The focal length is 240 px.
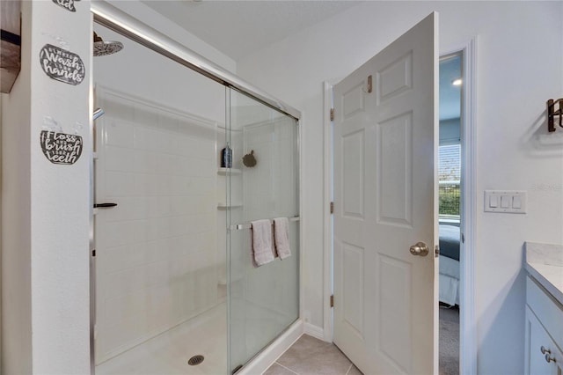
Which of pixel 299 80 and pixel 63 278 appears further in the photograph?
pixel 299 80

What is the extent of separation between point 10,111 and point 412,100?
160 centimetres

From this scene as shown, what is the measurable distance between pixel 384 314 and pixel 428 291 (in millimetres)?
376

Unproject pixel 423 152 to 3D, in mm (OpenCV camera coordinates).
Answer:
(713, -174, 1223)

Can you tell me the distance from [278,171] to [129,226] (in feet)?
3.82

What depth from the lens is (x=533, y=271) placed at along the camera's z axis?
1168mm

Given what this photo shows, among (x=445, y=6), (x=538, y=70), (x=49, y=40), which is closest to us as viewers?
(x=49, y=40)

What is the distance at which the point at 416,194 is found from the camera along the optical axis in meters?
1.26

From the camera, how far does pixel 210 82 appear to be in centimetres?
233

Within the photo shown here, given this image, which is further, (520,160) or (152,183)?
(152,183)

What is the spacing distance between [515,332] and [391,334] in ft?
2.11

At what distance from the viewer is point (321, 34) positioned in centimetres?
202

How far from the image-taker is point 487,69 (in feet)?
4.50

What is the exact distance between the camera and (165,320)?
1.97 metres

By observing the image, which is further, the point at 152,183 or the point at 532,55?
the point at 152,183

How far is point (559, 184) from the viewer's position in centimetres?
123

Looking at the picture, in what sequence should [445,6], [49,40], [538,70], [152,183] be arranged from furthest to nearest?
[152,183], [445,6], [538,70], [49,40]

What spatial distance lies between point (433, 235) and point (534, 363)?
74cm

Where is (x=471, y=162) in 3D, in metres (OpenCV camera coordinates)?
(1.09, -0.14, 1.39)

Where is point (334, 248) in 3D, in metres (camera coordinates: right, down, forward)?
(0.42, 0.48, 1.92)

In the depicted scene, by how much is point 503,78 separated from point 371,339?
1690 millimetres

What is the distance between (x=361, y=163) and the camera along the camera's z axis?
5.38 ft

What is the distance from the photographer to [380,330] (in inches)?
58.0
